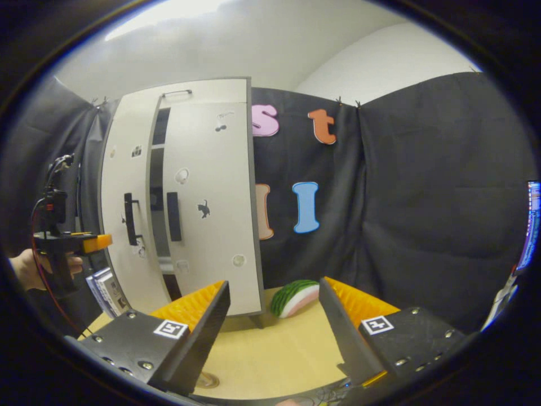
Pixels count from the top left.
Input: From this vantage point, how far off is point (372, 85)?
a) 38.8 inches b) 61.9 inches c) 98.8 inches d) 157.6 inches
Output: a
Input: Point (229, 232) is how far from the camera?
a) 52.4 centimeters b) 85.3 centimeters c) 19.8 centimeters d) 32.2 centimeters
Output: a
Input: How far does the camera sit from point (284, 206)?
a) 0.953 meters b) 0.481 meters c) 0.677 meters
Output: a
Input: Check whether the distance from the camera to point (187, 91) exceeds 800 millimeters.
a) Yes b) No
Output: b
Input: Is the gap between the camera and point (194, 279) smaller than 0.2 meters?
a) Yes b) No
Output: b
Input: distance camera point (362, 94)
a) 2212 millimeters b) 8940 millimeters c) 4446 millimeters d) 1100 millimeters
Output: d
